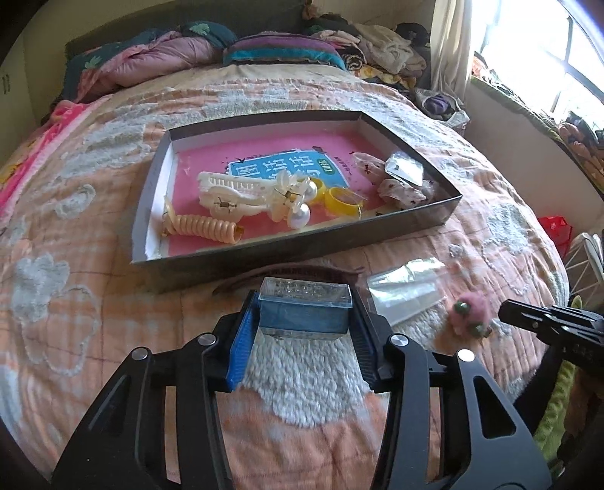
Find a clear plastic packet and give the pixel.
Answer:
(406, 286)

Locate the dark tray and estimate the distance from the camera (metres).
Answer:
(264, 256), 0.155 metres

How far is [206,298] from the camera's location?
15.3cm

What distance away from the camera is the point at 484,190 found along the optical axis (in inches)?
11.85

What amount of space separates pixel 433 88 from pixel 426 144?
1.51 metres

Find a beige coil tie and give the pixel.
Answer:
(205,225)

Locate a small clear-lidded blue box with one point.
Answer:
[305, 309]

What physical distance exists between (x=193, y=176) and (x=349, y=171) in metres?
0.18

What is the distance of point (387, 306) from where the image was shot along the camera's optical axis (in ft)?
0.51

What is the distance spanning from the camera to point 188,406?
0.151 ft

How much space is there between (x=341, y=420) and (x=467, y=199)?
31.3 cm

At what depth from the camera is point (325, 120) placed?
1.064 feet

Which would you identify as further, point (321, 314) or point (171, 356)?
point (321, 314)

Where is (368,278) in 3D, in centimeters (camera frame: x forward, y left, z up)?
(16.3, -4.9, -2.8)

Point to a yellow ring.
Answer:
(341,199)

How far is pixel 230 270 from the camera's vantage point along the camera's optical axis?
0.15m

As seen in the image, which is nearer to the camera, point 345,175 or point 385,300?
point 385,300

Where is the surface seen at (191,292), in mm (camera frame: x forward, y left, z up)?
(154, 80, -38)

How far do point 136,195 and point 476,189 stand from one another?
19.15 inches

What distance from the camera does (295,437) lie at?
0.10 m

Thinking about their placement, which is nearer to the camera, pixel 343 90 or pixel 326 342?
pixel 326 342

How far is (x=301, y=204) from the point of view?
185 mm

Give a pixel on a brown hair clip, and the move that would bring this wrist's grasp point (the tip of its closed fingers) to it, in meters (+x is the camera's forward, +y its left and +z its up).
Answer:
[295,271], offset (0.017, 0.004, 0.014)
